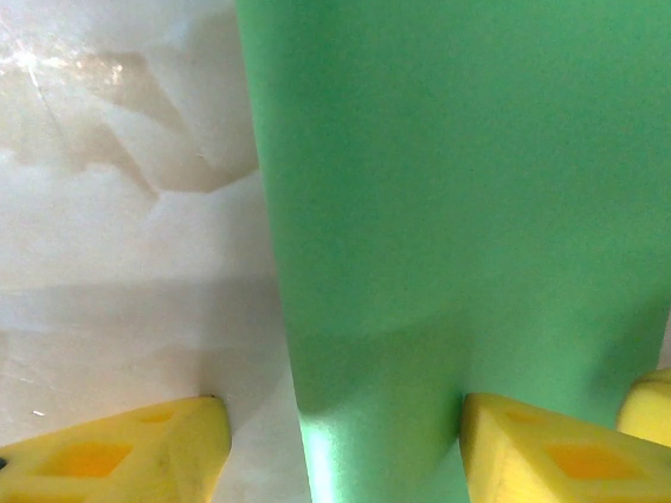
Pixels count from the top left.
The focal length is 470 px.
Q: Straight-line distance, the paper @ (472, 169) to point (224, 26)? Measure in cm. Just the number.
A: 4.6
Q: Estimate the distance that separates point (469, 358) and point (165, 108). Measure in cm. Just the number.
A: 7.3
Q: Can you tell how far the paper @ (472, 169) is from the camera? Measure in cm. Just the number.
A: 8.0
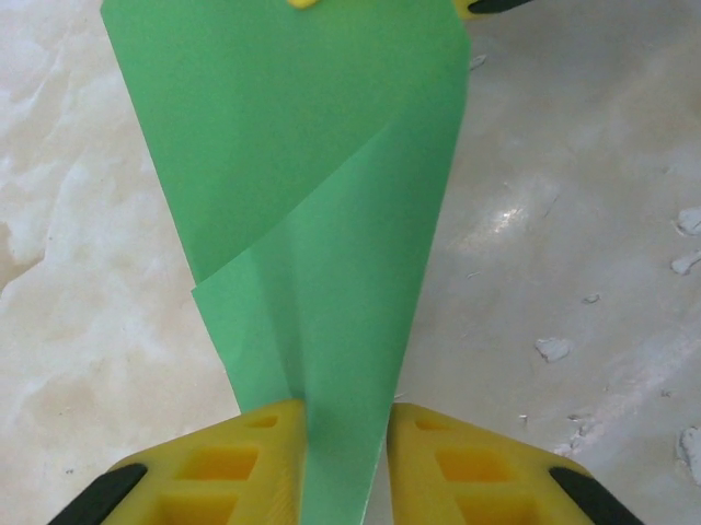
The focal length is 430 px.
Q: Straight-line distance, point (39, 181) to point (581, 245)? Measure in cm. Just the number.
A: 16.5
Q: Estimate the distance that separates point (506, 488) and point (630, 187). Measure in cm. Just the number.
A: 8.8
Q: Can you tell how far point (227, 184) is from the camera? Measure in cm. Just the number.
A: 12.0
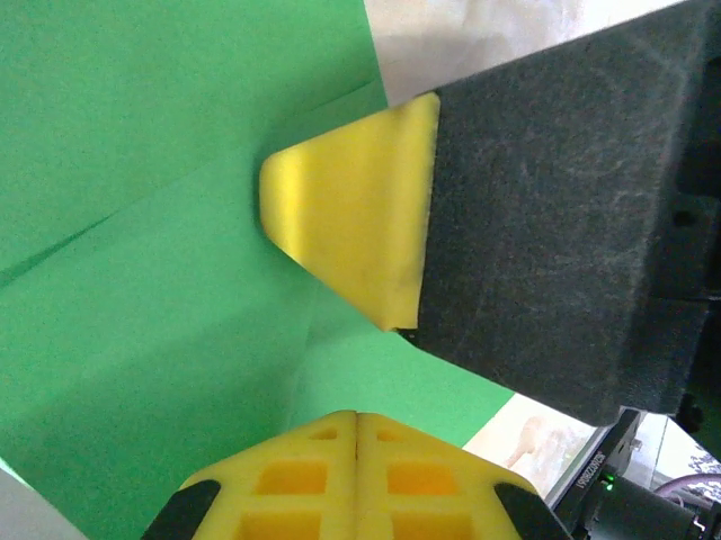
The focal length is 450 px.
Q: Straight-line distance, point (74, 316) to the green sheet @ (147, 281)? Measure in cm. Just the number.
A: 1.2
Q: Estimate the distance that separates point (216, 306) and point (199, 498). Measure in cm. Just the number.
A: 3.7
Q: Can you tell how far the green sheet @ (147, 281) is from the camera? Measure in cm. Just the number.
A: 7.6
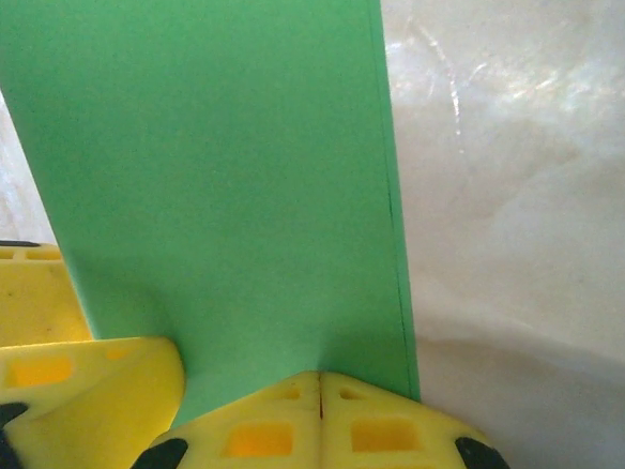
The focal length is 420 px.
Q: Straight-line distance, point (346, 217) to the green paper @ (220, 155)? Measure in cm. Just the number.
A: 2.7
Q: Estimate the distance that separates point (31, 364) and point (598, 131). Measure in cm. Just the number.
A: 9.8
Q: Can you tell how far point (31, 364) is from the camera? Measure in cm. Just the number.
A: 7.9
